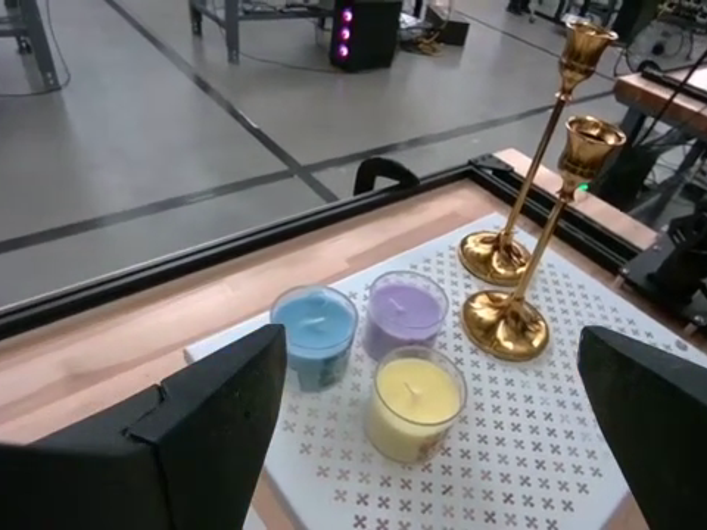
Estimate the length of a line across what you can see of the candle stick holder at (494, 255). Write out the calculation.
Actual size: about 19.7 cm
Edge pixels: (481, 279), (604, 29)
Size in pixels = sqrt((604 - 481)^2 + (279 - 29)^2) = 279 px
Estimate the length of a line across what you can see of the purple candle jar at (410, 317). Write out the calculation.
Actual size: about 4.8 cm
Edge pixels: (366, 313), (443, 321)
Size in pixels = sqrt((443 - 366)^2 + (321 - 313)^2) = 77 px
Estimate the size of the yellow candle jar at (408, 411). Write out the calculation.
Actual size: about 6.3 cm
Edge pixels: (386, 456), (437, 353)
Size in pixels = sqrt((437 - 386)^2 + (456 - 353)^2) = 115 px
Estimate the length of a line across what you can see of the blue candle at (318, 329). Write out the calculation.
Actual size: about 6.0 cm
Edge pixels: (303, 288), (337, 380)
Size in pixels = sqrt((337 - 303)^2 + (380 - 288)^2) = 98 px
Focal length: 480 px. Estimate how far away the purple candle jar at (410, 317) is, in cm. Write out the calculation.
Depth = focal length * actual size / size in pixels = 480 * 4.8 / 77 = 29.9 cm
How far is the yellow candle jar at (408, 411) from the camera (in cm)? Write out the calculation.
Depth = focal length * actual size / size in pixels = 480 * 6.3 / 115 = 26.3 cm
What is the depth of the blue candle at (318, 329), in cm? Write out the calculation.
Depth = focal length * actual size / size in pixels = 480 * 6.0 / 98 = 29.4 cm
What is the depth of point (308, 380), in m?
0.279
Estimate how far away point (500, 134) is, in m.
3.200
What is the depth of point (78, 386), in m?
0.425
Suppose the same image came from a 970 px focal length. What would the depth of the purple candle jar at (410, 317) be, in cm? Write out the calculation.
Depth = focal length * actual size / size in pixels = 970 * 4.8 / 77 = 60.5 cm
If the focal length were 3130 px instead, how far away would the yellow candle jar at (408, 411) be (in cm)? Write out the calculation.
Depth = focal length * actual size / size in pixels = 3130 * 6.3 / 115 = 171.5 cm
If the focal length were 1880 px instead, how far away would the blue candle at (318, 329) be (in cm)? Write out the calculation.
Depth = focal length * actual size / size in pixels = 1880 * 6.0 / 98 = 115.1 cm
